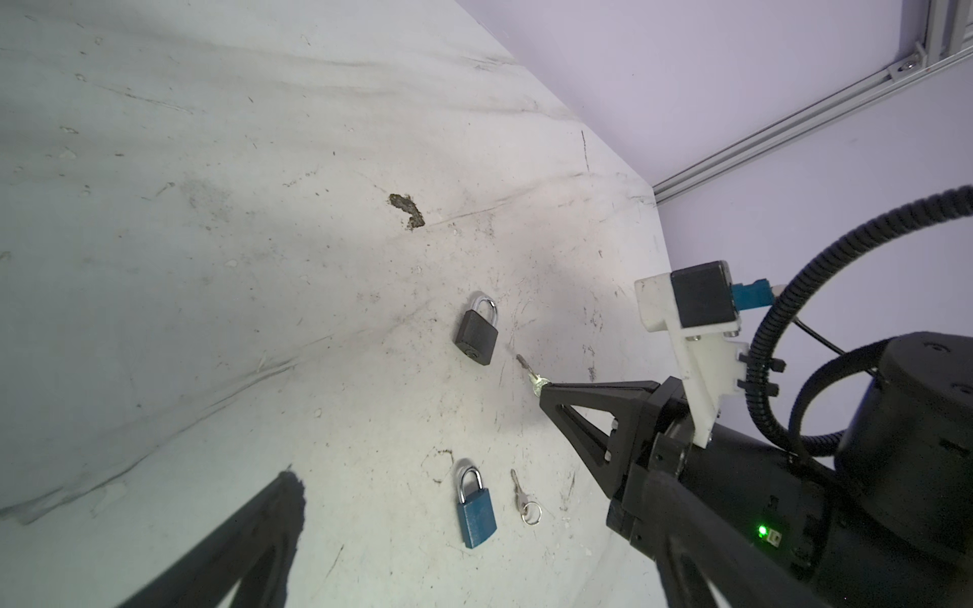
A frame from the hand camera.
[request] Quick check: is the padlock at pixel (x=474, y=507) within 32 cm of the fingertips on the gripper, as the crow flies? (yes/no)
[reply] yes
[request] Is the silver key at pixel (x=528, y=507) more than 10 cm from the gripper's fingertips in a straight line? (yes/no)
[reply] yes
